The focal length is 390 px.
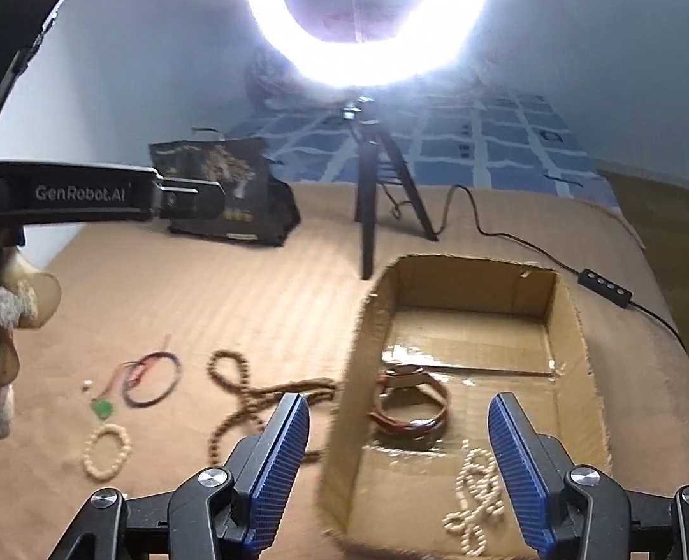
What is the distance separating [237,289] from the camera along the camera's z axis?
1.511 ft

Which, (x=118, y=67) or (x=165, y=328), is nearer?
(x=165, y=328)

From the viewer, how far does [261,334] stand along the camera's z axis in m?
0.395

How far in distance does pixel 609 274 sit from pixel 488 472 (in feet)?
1.062

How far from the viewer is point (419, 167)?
0.722 metres

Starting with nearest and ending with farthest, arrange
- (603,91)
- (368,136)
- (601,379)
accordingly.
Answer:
(601,379) < (368,136) < (603,91)

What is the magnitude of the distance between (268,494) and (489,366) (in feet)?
0.932

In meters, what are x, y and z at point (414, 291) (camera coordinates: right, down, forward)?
(0.069, 0.011, 0.383)

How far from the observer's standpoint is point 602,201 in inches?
22.34

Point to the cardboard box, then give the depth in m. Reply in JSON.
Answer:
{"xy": [573, 322], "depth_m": 0.282}

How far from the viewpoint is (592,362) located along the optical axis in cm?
31.3

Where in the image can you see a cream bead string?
(474,497)

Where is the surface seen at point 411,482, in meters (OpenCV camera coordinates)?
(0.044, 0.144, 0.249)

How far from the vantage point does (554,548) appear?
55 mm

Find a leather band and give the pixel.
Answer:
(413, 405)

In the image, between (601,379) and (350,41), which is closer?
(601,379)

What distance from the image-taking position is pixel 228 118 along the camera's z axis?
1110 mm

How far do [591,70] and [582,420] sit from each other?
1.597 meters

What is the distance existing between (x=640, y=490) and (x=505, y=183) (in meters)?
0.553

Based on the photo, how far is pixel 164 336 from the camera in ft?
1.342
